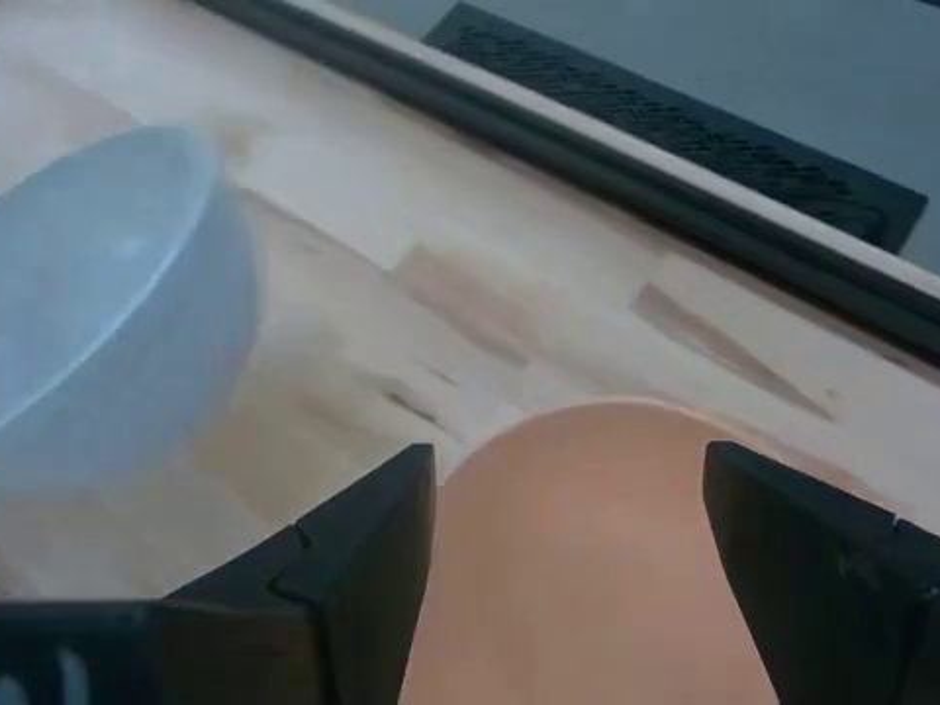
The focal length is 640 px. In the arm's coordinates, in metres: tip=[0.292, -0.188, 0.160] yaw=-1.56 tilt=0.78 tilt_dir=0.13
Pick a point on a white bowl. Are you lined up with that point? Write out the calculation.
White bowl: pixel (79, 310)
Spot straight below the gripper: (580, 564)
Error right in the image ≈ -0.197 m
Error up in the image ≈ 0.091 m
Image right, in the arm's axes = (cos(yaw), sin(yaw)) = (cos(-1.56), sin(-1.56)) = (0.011, -1.000)
Image up, in the arm's axes = (-sin(yaw), cos(yaw)) = (1.000, 0.011)
Move = error right × image right + error up × image up = -0.197 × (0.011, -1.000) + 0.091 × (1.000, 0.011) = (0.089, 0.198) m
New position = tip + move = (0.292, -0.188) + (0.089, 0.198) = (0.381, 0.010) m
Length of the move = √(0.089² + 0.198²) = 0.217 m
Lined up (within 0.02 m)? 0.217 ≥ 0.02, so no
